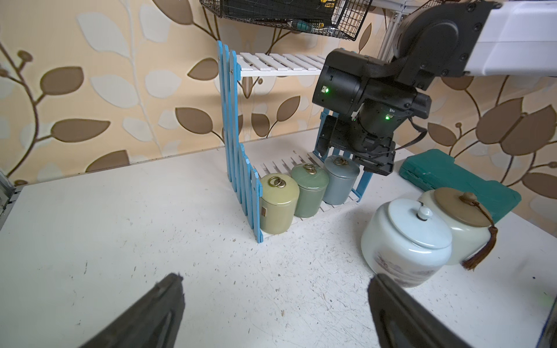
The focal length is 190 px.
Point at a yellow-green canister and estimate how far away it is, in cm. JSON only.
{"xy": [281, 190], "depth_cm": 34.7}
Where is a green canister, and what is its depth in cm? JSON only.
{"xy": [310, 177], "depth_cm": 38.8}
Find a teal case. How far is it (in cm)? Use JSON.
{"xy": [430, 169], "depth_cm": 56.5}
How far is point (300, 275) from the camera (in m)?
0.350
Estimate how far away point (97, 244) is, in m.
0.350
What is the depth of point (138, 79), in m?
0.458
